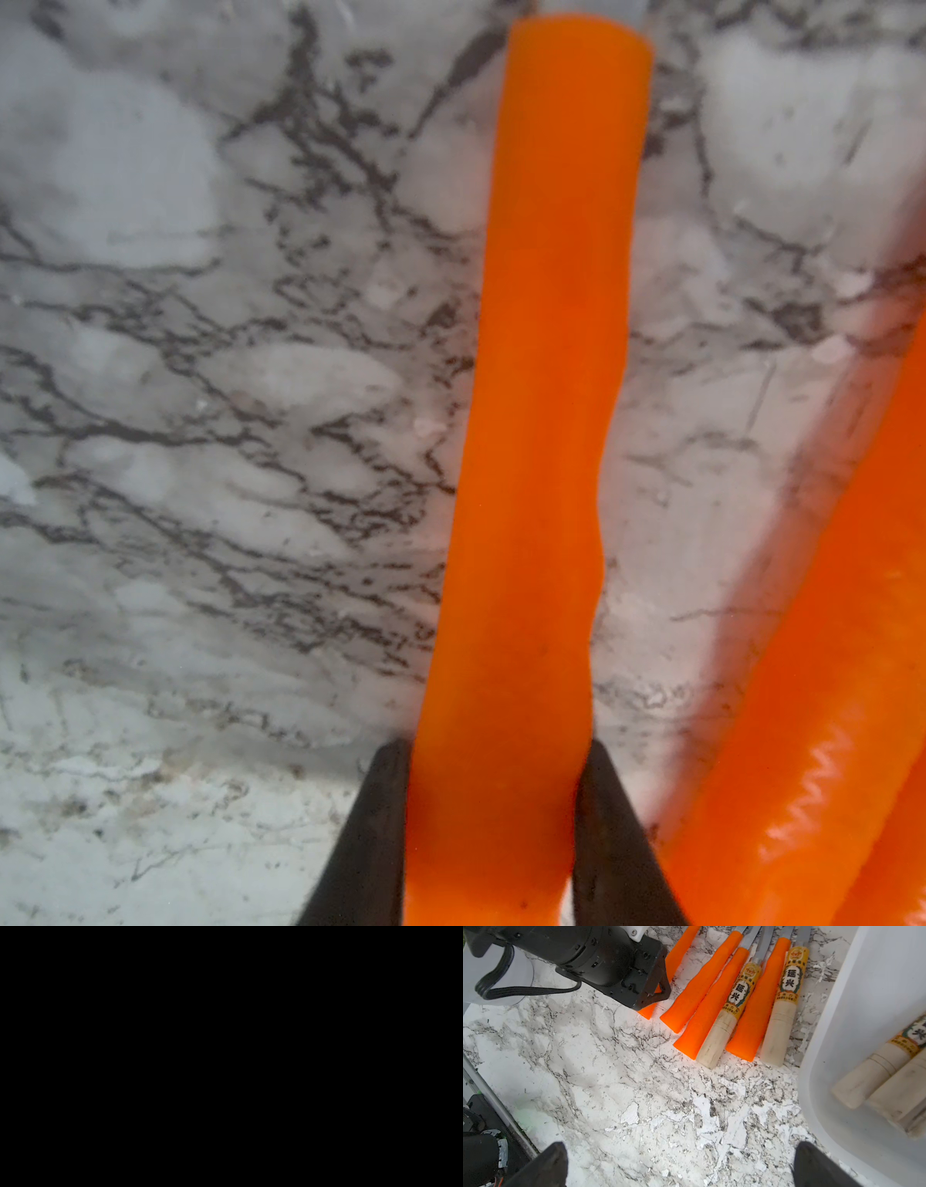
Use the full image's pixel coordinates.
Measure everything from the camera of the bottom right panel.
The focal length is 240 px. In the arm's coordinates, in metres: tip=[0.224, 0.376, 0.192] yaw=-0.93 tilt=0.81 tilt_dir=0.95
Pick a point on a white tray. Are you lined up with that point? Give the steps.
White tray: at (882, 958)
Spot straight below the gripper: (724, 1120)
Gap right in the picture ≈ 0.175 m
Gap up in the picture ≈ 0.155 m
Picture right, in the arm's axes = (cos(yaw), sin(yaw)) = (cos(-0.93), sin(-0.93)) = (0.598, -0.802)
Picture up, in the arm's axes = (-sin(yaw), cos(yaw)) = (0.802, 0.598)
Move = gap right × picture right + gap up × picture up = 0.175 × (0.598, -0.802) + 0.155 × (0.802, 0.598) = (0.229, -0.048) m
Goal = tip + move = (0.224, 0.376) + (0.229, -0.048) = (0.453, 0.328) m
Length of the move = √(0.229² + (-0.048)²) = 0.234 m
Lined up (within 0.02 m)? 0.234 ≥ 0.02, so no
